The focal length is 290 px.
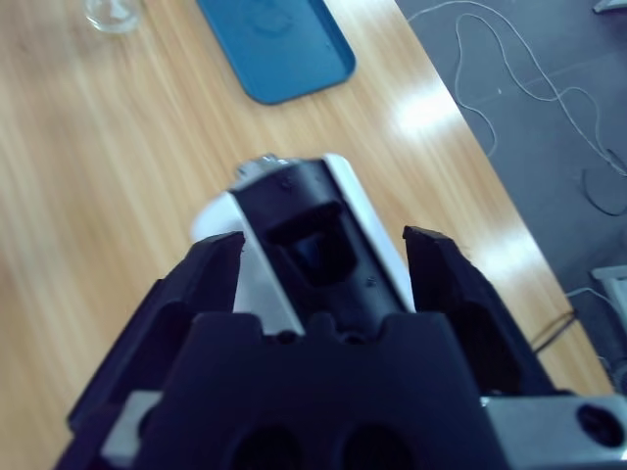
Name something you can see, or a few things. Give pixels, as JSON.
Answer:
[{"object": "clear glass", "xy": [113, 13]}]

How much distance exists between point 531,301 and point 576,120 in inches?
72.17

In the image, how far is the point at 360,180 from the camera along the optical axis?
389 mm

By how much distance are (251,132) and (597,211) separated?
6.265ft

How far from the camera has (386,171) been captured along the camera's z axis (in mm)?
401

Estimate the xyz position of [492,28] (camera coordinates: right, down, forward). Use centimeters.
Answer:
(95.9, -123.1, 159.9)

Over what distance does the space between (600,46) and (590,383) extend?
2.56 metres

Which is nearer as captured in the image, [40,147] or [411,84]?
[40,147]

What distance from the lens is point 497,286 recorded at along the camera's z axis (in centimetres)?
40.4

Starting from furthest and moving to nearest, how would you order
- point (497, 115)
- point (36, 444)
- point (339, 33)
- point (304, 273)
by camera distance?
point (497, 115), point (339, 33), point (36, 444), point (304, 273)

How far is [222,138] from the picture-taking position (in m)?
0.36

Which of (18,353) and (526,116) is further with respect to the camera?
(526,116)

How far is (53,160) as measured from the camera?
0.31 m

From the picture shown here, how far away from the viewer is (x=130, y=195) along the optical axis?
32.3 cm

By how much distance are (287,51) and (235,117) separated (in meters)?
0.13

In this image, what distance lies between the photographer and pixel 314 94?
0.40 meters

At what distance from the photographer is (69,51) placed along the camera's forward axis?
335 mm

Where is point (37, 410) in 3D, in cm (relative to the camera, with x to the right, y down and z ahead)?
(-27.3, 15.7, 26.8)
